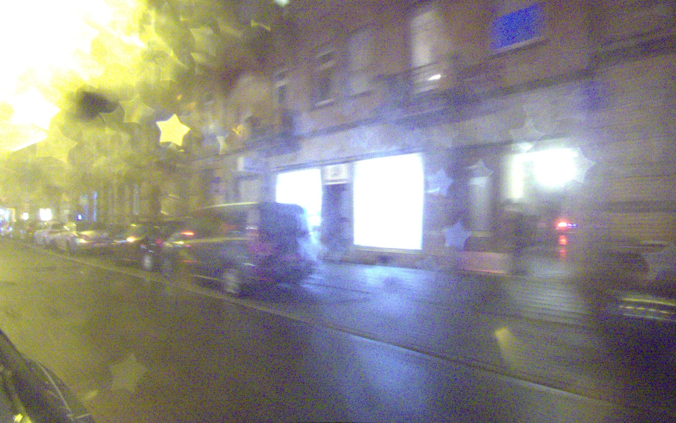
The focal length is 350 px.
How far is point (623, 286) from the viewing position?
251 inches

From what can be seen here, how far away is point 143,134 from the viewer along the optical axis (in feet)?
71.7

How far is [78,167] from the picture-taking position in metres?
31.1

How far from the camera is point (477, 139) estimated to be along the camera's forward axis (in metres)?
8.32

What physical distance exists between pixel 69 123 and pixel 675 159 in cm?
4325

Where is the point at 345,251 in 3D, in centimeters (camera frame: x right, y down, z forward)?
(43, 134, 1179)

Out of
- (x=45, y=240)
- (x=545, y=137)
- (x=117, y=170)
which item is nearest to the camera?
(x=545, y=137)

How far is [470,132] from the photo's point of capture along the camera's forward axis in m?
8.38

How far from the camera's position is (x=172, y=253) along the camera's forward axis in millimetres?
8507

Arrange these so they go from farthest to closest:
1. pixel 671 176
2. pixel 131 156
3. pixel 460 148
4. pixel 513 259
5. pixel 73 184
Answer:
pixel 73 184 → pixel 131 156 → pixel 460 148 → pixel 513 259 → pixel 671 176

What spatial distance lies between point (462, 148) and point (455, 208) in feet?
4.84

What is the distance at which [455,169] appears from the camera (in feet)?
29.0

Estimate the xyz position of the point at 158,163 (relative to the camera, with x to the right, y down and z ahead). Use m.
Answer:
(-9.01, -2.36, 18.21)

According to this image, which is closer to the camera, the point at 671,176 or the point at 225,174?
the point at 671,176

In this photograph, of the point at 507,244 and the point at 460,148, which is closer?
the point at 507,244

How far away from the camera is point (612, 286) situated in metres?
6.26

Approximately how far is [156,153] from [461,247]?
52.4ft

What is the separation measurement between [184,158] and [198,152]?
0.73m

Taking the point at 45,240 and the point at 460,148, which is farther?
the point at 45,240

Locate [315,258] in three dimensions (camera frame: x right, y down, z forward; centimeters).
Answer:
(-34, 92, 696)

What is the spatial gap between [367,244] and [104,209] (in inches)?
958

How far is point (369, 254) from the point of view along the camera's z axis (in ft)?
33.7

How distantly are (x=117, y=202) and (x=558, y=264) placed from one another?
2618 cm
